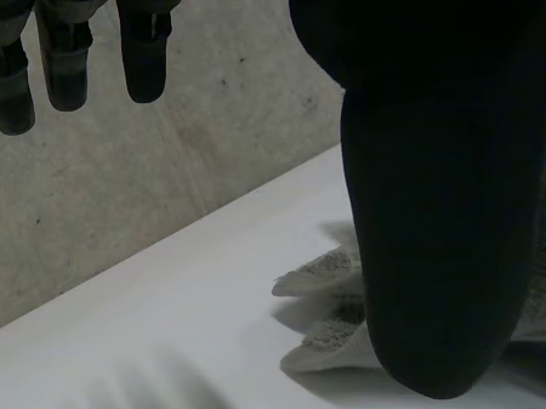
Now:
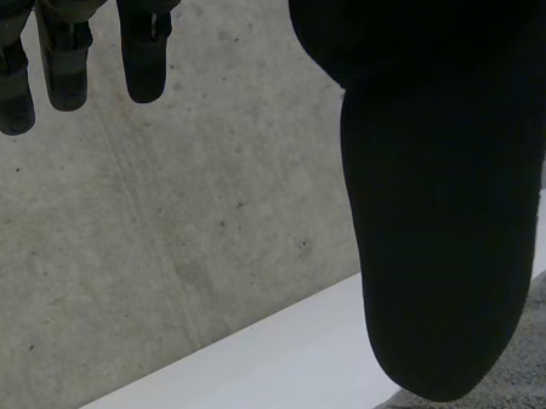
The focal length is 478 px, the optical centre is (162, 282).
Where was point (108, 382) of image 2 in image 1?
[117, 252]
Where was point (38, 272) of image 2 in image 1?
[36, 142]
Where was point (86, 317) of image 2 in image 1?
[90, 187]
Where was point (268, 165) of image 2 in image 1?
[271, 13]
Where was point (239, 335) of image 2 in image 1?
[245, 198]
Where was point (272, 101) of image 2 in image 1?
out of view
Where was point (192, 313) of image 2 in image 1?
[196, 179]
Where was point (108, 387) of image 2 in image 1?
[118, 257]
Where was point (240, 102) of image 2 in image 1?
out of view
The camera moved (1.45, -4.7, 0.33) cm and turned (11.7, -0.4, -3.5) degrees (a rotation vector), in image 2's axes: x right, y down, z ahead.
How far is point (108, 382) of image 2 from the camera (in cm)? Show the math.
In image 1: (117, 252)
Lens distortion: small
Without the rotation = (117, 252) rotated by (-11.7, 0.4, 3.5) degrees = (119, 347)
Parallax in y = 347 - 382 = -35 px
Pixels from centre = 347 - 282 = 65 px
Depth = (focal length * move down - pixels from centre * move ahead) / parallax = (478 * (-4.7) - 65 * 0.33) / (-35) = (-2246.6 - 21.45) / (-35) = -2268.05 / (-35) = 64.8 cm
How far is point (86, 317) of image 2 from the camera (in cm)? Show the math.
In image 1: (90, 187)
Lens distortion: small
Without the rotation = (90, 187) rotated by (-11.7, 0.4, 3.5) degrees = (98, 282)
Parallax in y = 282 - 317 = -35 px
Pixels from centre = 282 - 282 = 0 px
Depth = (focal length * move down - pixels from centre * move ahead) / parallax = (478 * (-4.7) - 0 * 0.33) / (-35) = (-2246.6 - 0) / (-35) = -2246.6 / (-35) = 64.2 cm
